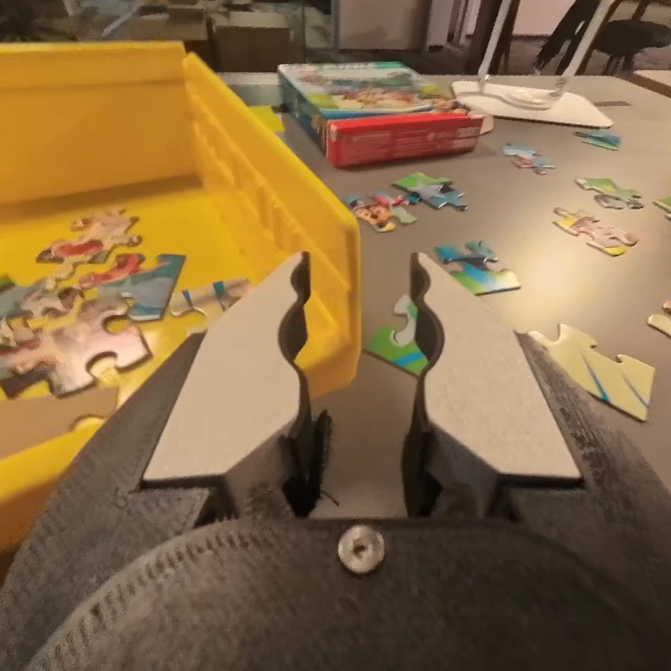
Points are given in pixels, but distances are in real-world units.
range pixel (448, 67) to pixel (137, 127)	3.88m
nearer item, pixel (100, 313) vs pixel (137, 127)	pixel (100, 313)
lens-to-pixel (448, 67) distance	3.14m
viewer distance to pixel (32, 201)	0.30m
